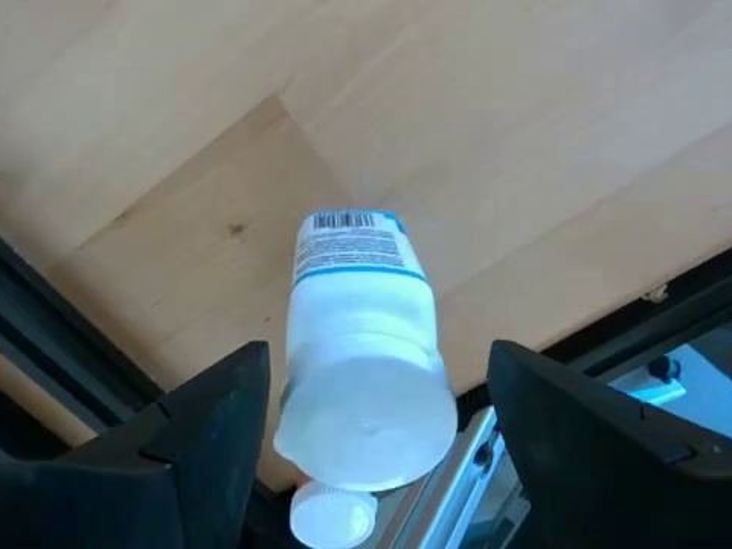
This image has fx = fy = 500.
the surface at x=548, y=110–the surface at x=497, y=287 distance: 6.5 cm
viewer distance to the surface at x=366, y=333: 10.9 cm
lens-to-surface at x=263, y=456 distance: 22.4 cm
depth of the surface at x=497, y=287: 19.3 cm
